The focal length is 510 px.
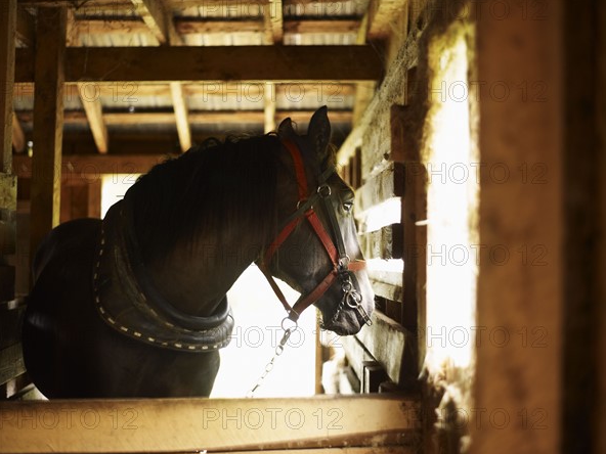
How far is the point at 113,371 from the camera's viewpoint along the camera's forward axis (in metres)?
1.83

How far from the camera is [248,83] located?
12.5 feet

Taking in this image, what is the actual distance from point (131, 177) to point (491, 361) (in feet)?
21.8

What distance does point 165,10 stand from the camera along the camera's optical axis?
159 inches

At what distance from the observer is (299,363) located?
631 centimetres

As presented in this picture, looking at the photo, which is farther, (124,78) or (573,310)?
(124,78)

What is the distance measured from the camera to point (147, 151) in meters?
6.72

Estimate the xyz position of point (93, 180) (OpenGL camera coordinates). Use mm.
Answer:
(-2834, 630, -6855)

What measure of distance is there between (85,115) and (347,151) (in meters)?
3.59

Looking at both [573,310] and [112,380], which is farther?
[112,380]

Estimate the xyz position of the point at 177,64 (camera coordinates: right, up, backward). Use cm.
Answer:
(-94, 121, -378)

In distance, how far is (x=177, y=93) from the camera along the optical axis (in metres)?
5.62

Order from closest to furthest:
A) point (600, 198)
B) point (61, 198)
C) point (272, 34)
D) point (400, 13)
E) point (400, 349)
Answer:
point (600, 198) → point (400, 349) → point (400, 13) → point (272, 34) → point (61, 198)

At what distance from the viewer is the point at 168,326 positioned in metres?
1.82

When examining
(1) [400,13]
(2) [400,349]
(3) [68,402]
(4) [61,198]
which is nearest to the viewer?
(3) [68,402]

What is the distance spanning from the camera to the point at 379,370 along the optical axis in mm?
1997

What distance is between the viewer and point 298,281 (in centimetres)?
196

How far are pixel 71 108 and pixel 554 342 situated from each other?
6.54 m

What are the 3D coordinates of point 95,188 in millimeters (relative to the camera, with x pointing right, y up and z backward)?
(-2816, 521, -6879)

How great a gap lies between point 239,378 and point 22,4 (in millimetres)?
4454

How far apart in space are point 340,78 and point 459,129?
260 centimetres

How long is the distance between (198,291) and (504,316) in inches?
48.4

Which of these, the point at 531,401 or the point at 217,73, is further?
the point at 217,73
